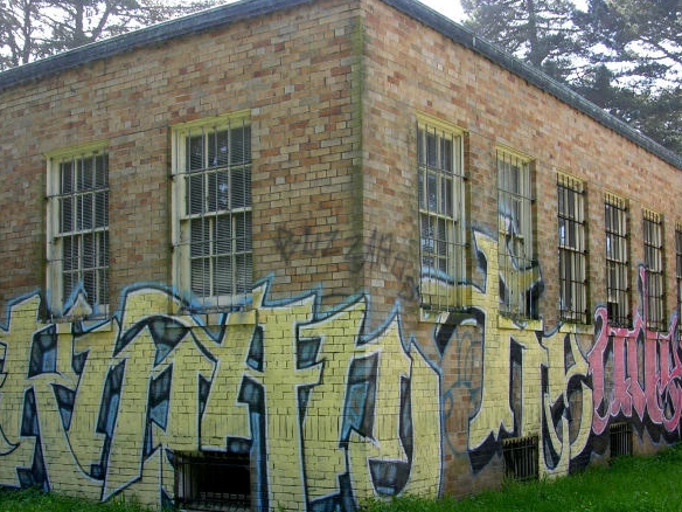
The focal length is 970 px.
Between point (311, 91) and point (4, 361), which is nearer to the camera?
point (311, 91)

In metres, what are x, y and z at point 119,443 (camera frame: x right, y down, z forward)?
(-2.35, 1.99, 10.27)

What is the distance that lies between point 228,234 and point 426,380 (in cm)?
247

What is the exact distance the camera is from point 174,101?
10.2 metres

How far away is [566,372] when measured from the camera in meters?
12.6

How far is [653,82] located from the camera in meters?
33.2

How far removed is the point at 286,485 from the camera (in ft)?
29.3

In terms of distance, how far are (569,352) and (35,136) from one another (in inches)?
285

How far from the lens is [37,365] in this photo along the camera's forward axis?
11.1 m

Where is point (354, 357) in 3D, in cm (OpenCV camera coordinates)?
(12, 91, 876)

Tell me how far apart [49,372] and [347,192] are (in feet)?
14.5

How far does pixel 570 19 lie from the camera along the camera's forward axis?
34152mm

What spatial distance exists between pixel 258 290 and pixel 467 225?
255 centimetres

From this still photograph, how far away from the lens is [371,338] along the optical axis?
8.81 m

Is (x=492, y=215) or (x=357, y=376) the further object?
(x=492, y=215)

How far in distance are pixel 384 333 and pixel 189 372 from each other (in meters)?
2.14

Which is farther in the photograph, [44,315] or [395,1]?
[44,315]

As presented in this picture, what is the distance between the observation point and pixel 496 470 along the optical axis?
10.7m

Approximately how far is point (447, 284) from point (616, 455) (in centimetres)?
550

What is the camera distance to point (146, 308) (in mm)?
10181

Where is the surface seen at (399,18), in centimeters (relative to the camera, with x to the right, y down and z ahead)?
(58, -232, 949)
